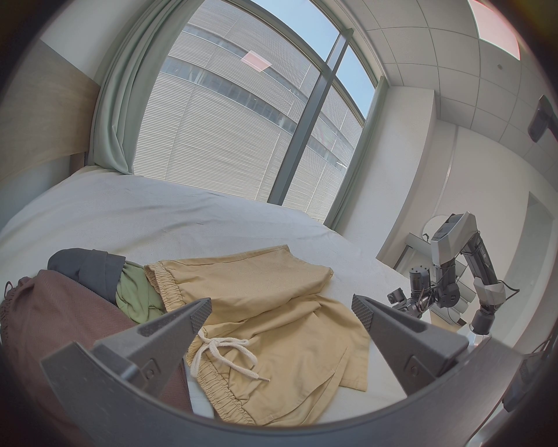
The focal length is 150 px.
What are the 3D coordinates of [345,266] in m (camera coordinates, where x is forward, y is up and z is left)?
(0.664, -0.204, -0.315)

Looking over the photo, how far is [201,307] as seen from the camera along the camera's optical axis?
0.076 m

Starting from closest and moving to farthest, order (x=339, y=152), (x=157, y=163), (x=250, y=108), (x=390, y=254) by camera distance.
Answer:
(x=157, y=163), (x=250, y=108), (x=339, y=152), (x=390, y=254)

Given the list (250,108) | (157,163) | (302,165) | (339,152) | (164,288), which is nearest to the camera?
(164,288)

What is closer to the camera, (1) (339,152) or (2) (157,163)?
(2) (157,163)

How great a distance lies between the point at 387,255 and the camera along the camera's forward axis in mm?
2106

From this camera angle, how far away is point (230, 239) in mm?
510

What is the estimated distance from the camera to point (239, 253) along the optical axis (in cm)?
45.1

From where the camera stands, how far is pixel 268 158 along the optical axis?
1377 millimetres

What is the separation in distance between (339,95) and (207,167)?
68.70 inches

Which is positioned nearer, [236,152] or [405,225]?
[236,152]

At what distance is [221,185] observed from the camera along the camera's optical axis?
1.205 meters

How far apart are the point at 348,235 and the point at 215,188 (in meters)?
1.794

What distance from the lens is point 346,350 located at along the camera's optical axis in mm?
225

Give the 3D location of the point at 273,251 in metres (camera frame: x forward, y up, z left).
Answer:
(0.534, -0.101, 0.017)

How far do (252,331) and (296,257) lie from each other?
0.381 meters

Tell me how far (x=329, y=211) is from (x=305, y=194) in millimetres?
551

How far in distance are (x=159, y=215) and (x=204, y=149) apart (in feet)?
2.570

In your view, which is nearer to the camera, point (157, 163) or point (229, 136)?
point (157, 163)

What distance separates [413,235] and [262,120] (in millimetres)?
2368

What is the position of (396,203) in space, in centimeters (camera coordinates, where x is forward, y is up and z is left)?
(160.9, 25.8, -151.3)

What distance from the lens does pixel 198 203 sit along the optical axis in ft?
2.279

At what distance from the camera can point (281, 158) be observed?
1466 millimetres
